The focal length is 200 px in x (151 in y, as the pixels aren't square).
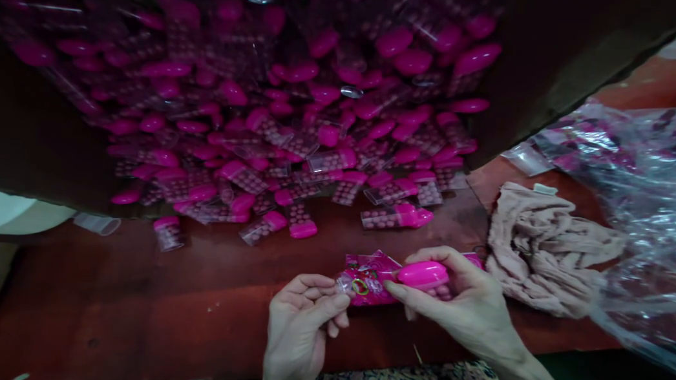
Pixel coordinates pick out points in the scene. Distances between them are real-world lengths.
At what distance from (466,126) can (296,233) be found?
0.299m

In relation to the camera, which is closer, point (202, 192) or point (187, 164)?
point (202, 192)

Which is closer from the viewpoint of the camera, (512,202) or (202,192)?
(202,192)

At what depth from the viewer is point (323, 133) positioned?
27.8cm

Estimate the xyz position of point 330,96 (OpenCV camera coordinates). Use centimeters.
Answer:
(-1.2, -16.2, 28.7)

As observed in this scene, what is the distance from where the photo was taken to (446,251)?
180 mm

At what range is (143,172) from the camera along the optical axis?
0.277m

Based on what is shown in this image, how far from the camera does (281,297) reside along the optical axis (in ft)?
0.635

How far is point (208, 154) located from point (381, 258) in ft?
1.033

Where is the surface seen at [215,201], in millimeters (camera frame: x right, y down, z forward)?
(-190, 24, 296)

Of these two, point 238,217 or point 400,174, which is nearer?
point 238,217

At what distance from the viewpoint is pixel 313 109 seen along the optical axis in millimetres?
314

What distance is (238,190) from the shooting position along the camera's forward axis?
29.3 centimetres

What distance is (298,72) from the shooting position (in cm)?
28.1

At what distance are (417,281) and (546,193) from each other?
10.24 inches

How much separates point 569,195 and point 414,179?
0.211 meters

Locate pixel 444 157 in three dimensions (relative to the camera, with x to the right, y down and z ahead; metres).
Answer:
(0.150, -0.059, 0.317)

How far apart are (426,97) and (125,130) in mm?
406

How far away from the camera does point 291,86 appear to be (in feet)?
1.000

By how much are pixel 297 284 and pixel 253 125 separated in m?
0.271

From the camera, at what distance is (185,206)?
291 millimetres
